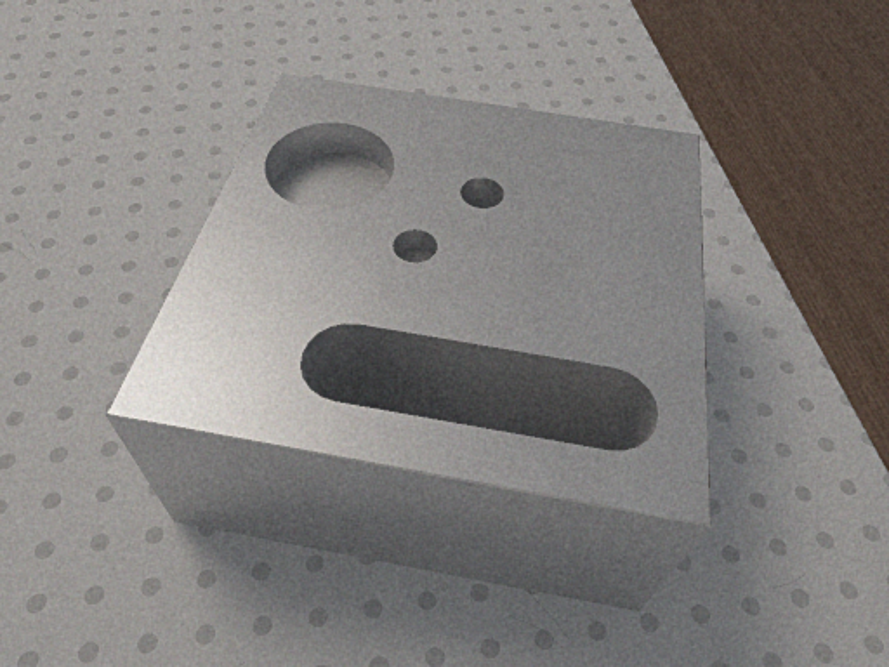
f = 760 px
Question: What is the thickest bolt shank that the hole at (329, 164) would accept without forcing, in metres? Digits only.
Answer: 0.044

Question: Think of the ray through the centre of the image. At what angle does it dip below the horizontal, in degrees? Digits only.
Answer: 54

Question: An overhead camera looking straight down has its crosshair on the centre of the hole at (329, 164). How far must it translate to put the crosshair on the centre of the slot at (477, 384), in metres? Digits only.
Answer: 0.100

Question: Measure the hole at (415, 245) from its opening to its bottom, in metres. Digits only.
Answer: 0.009

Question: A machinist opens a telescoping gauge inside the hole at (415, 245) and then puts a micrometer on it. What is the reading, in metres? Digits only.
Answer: 0.014

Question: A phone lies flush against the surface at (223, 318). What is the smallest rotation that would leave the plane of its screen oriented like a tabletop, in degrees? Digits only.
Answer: 0

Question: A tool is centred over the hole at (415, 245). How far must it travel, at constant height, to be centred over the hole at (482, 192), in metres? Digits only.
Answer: 0.033

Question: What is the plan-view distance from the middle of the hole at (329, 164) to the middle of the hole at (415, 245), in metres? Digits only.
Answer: 0.047

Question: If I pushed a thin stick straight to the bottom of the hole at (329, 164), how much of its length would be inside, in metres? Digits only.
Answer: 0.014

